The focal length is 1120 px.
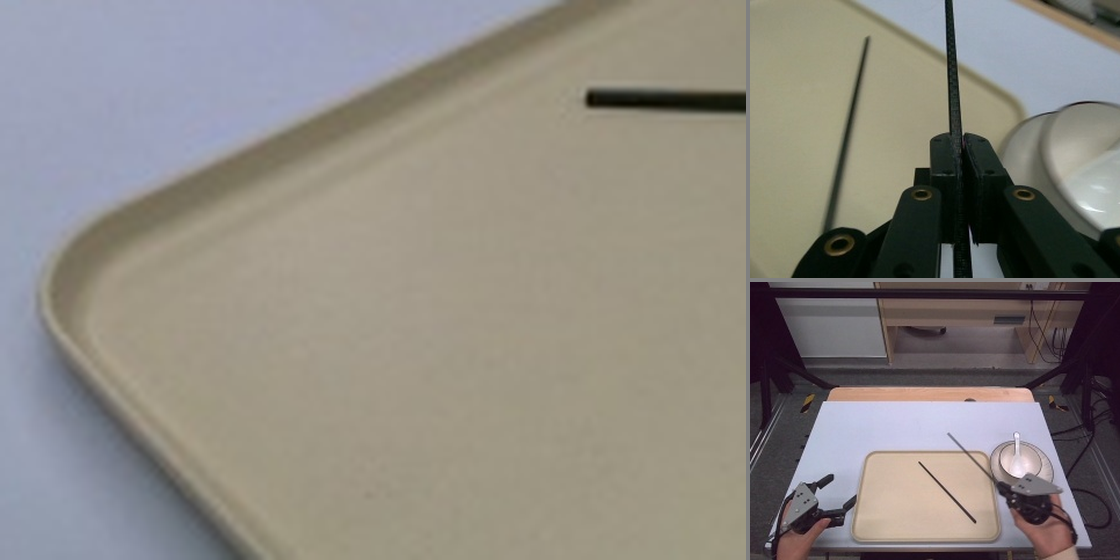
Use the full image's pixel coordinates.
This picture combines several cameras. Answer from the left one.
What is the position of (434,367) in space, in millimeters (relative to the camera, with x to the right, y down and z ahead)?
(13, 18, 240)

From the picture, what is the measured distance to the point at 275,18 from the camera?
38.4cm

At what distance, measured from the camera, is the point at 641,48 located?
13.55 inches

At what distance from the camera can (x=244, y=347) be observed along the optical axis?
248mm

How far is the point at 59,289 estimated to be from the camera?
0.255 m

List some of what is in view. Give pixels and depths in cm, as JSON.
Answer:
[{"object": "tray", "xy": [635, 367], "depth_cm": 23.7}]

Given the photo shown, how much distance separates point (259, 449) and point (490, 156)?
117 mm

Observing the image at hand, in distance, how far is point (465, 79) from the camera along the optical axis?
33.1 cm

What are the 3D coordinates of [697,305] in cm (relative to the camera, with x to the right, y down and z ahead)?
(7.0, 0.5, 25.0)

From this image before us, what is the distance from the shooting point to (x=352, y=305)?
0.258m

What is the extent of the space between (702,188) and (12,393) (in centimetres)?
17.4

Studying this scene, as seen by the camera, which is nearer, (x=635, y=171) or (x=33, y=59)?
(x=635, y=171)

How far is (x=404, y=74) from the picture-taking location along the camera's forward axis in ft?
1.052

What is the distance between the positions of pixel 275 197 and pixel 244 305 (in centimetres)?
4.3

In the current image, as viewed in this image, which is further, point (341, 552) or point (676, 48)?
point (676, 48)

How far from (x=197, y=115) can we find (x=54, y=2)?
0.376 feet

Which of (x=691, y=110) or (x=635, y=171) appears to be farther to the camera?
(x=691, y=110)

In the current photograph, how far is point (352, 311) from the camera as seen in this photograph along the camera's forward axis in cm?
25.5
